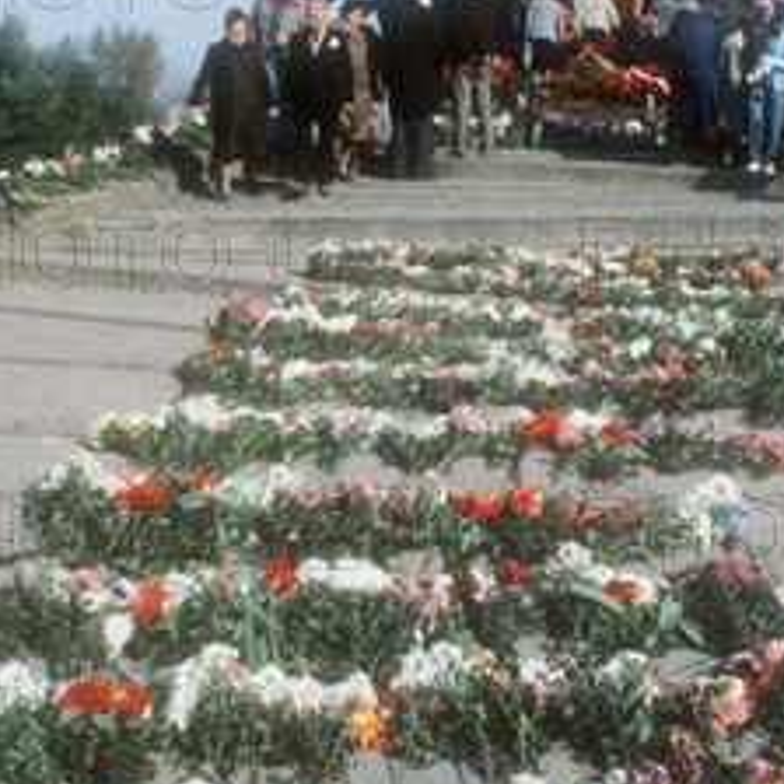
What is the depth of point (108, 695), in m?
3.527
